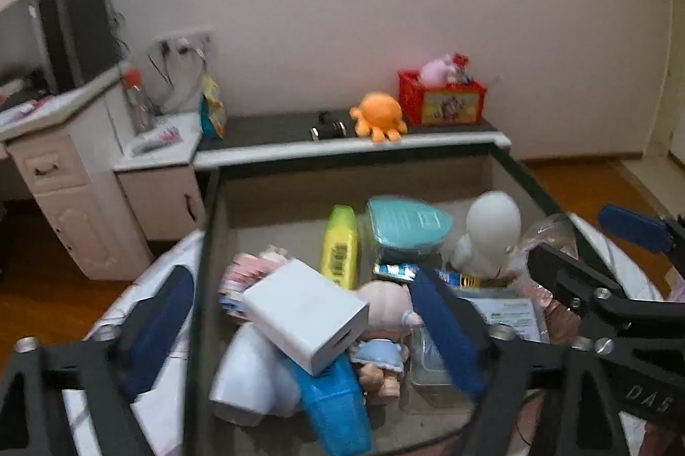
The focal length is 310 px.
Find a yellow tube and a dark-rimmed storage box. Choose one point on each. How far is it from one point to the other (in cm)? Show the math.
Yellow tube: pixel (339, 245), depth ~ 22.8 cm
Dark-rimmed storage box: pixel (211, 235), depth ~ 21.9 cm
Offset across the image ~ 9.4 cm
Depth offset = 22.8 - 21.9 = 0.9 cm
Total distance = sqrt(offset across the image**2 + depth offset**2) = sqrt(9.4**2 + 0.9**2) = 9.4 cm
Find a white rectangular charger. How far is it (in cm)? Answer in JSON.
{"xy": [305, 314], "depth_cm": 12.3}
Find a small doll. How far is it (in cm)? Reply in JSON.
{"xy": [385, 315], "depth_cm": 15.7}
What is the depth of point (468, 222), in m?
0.189
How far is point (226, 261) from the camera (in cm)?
24.0
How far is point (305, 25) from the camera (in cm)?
107.7
